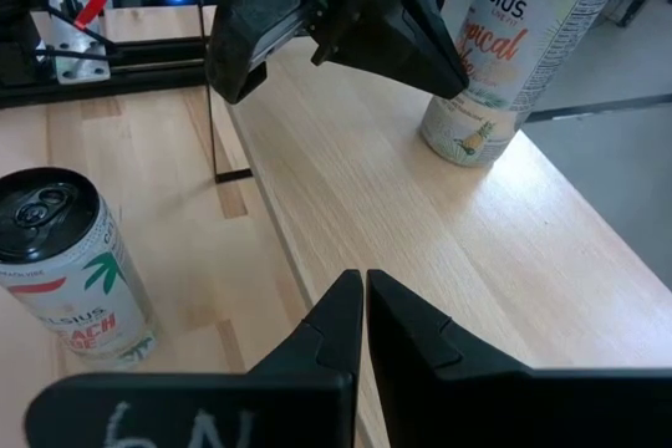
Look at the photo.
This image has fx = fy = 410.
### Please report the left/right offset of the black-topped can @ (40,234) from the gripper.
Left by 14.0 cm.

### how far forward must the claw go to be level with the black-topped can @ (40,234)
Approximately 6.9 cm.

